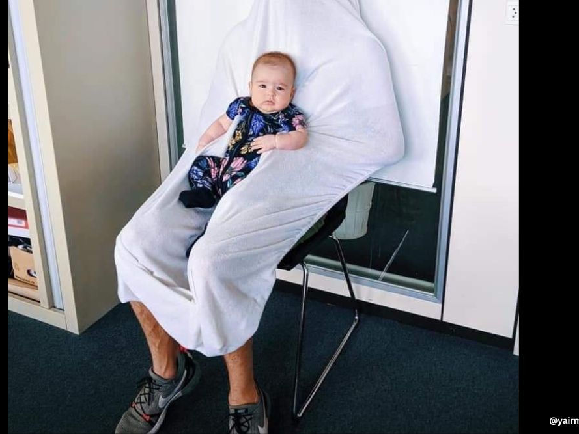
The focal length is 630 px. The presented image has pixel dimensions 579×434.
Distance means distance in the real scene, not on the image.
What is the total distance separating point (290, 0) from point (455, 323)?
1.16 metres

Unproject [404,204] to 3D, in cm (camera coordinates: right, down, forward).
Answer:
(37, -4, 205)

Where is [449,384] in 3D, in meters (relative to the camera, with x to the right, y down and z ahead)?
(0.48, 0.50, 1.90)

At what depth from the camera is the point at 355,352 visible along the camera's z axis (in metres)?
2.05

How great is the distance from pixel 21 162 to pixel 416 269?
1310 mm

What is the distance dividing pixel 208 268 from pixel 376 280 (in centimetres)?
91

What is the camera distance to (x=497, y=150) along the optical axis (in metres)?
1.84

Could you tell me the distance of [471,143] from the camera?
1.86 metres

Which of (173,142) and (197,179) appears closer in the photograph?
(197,179)

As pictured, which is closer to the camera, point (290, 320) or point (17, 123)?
point (17, 123)

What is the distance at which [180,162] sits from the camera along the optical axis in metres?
1.82

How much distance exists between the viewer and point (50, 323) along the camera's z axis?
217 cm

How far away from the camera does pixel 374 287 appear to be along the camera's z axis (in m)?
2.20

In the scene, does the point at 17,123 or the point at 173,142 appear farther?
the point at 173,142

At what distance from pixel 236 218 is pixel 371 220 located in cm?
71

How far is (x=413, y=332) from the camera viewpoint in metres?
2.16

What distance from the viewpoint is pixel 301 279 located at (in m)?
2.32

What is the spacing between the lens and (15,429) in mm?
1722

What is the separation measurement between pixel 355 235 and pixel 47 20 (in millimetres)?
1158

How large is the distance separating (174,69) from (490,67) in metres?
1.07

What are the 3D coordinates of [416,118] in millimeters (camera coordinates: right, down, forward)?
(378, -293, 1893)
